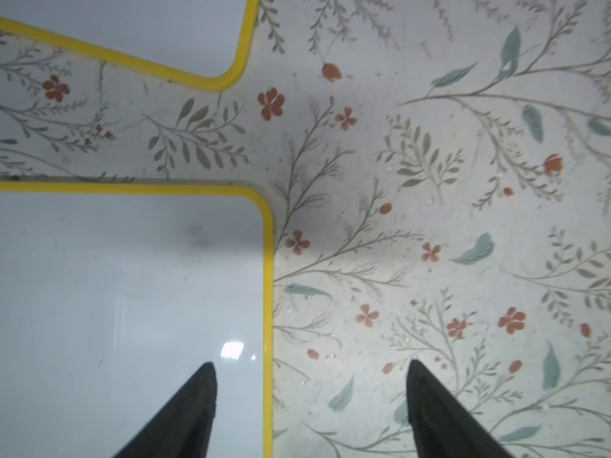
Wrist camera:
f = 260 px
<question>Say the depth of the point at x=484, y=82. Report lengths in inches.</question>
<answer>Around 5.9 inches.</answer>
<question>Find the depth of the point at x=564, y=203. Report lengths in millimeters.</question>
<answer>About 155 millimeters from the camera.</answer>
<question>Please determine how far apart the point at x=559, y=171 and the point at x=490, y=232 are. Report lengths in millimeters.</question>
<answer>53 millimeters</answer>
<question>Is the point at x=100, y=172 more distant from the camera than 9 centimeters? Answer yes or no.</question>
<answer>yes</answer>
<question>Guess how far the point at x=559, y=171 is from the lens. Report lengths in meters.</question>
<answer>The point at x=559, y=171 sits about 0.153 meters away.</answer>
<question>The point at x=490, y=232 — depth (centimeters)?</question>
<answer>Approximately 15.7 centimeters.</answer>
